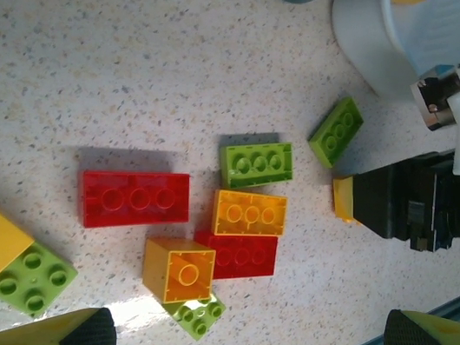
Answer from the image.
**Question:** Rejecting the object shown higher in the frame, which of the lime green lego @ (340, 127) or the green brick @ (37, 276) would be chosen?
**Answer:** the green brick

**Question:** Suppose a gust pushed the green brick @ (37, 276) rightward in the camera's view. Would that bring it nearer to the lime green lego @ (340, 127) side to side?
**Answer:** yes

**Question:** Suppose a toy car drives from the green brick @ (37, 276) straight to the photo's left side. Does it have to cross the middle of the photo?
**Answer:** no

**Question:** Taking horizontal pixel position as a number rising toward the right, does the lime green lego @ (340, 127) score higher than the red lego @ (116, 198)?
**Answer:** yes

**Question:** Using a camera frame where z increases straight out from the lens, is the z value of the green brick @ (37, 276) smaller than that of the lime green lego @ (340, 127)?
**Answer:** yes

